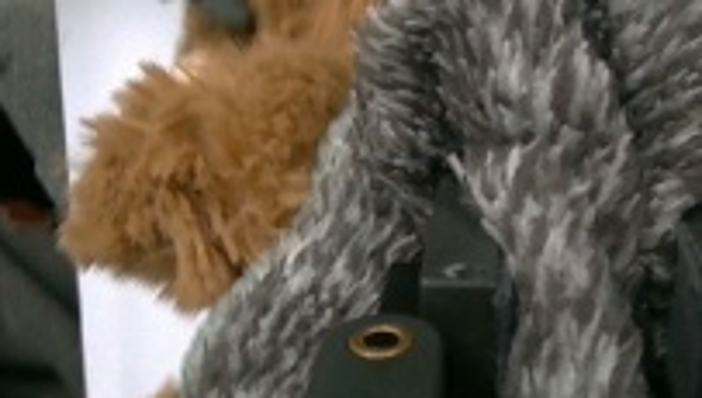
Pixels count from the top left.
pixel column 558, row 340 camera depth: 7cm
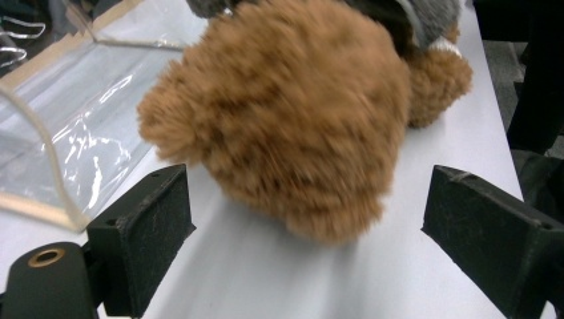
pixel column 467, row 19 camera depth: 37cm
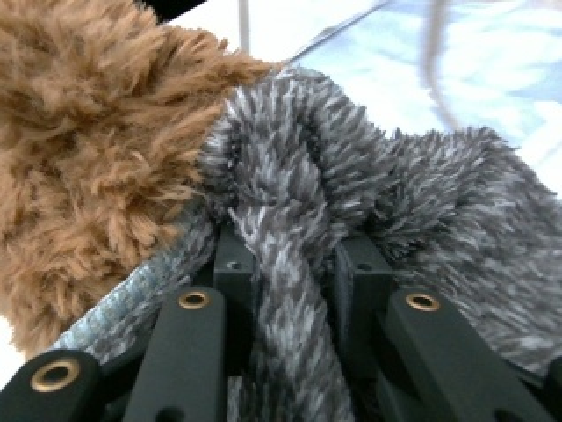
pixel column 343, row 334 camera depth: 8cm
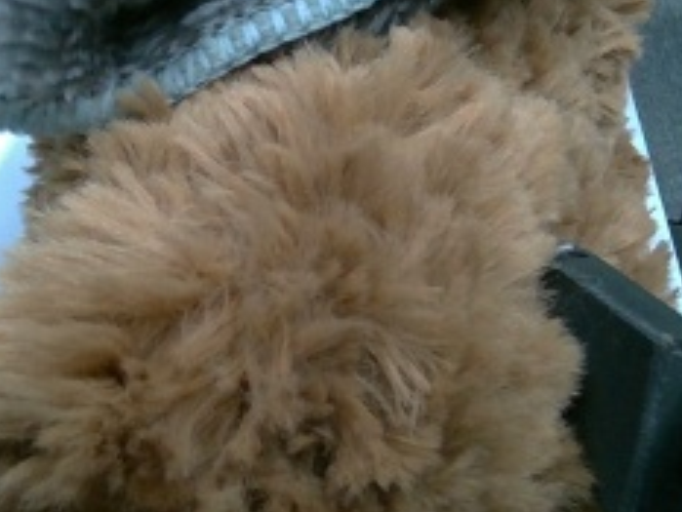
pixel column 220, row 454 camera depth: 6cm
